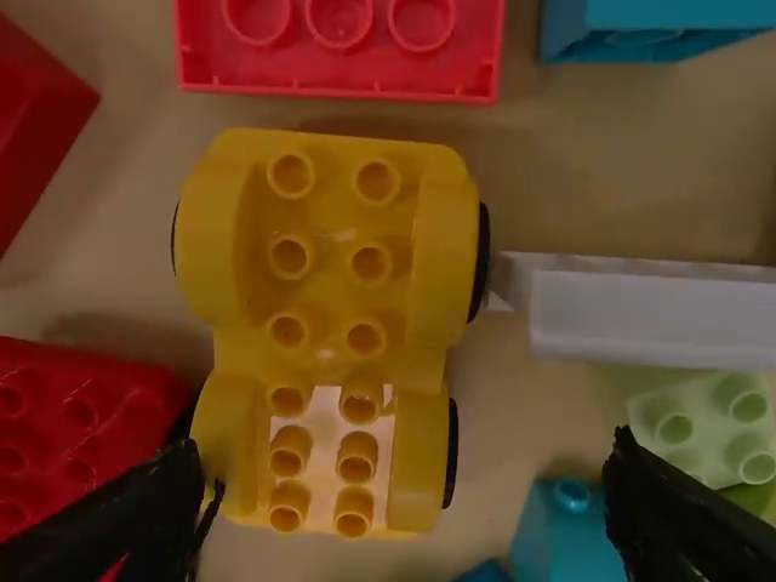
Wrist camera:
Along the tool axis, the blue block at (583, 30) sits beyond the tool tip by 0.020m.
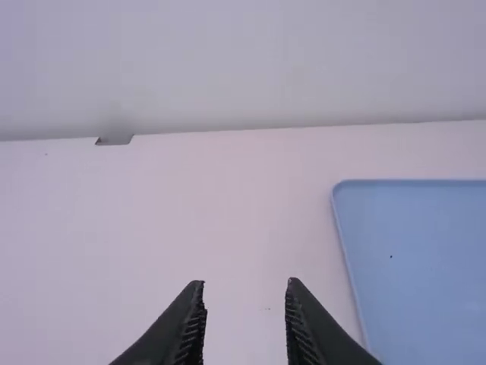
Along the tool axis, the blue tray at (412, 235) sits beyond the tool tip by 0.226m.
